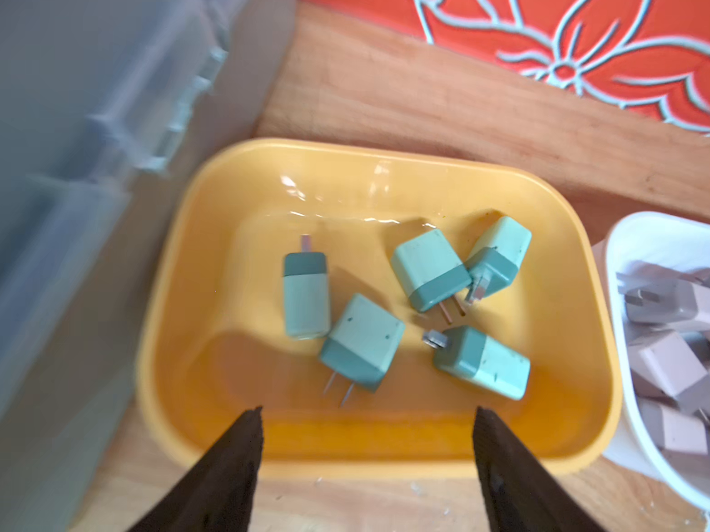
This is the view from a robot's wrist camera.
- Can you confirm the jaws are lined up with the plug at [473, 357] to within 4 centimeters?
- no
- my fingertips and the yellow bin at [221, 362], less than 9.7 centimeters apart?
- no
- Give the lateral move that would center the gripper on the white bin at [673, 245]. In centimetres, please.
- right 23.7 centimeters
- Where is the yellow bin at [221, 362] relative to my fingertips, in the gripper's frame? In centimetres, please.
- left 9.1 centimeters / down 5.9 centimeters / forward 8.1 centimeters
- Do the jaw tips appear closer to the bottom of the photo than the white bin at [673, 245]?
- yes
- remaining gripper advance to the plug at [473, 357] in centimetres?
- ~7.3 centimeters
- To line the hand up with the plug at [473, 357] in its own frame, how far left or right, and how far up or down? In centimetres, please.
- right 6.5 centimeters / down 4.7 centimeters
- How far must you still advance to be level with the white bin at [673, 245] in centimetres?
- ~14.8 centimeters
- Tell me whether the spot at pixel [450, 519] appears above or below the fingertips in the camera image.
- below
